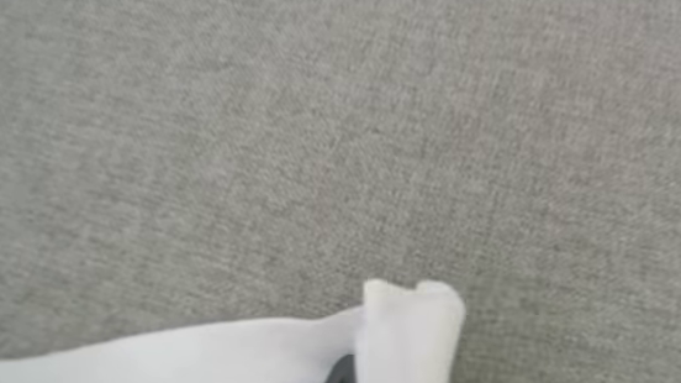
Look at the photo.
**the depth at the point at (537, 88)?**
Along the camera's viewing axis, the point at (537, 88) is 13.4 centimetres out.

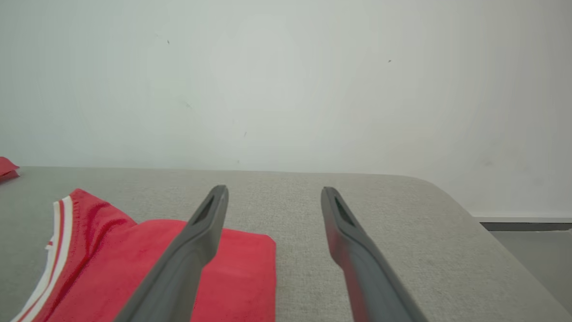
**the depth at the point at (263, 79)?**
Along the camera's viewing axis, the point at (263, 79) is 62.2 centimetres out.

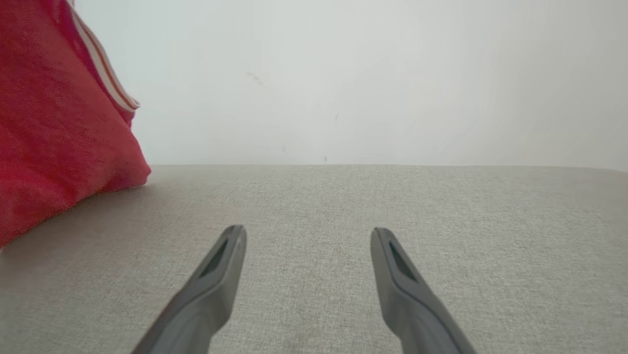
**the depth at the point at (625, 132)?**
Along the camera's viewing axis, the point at (625, 132) is 57.5 centimetres out.

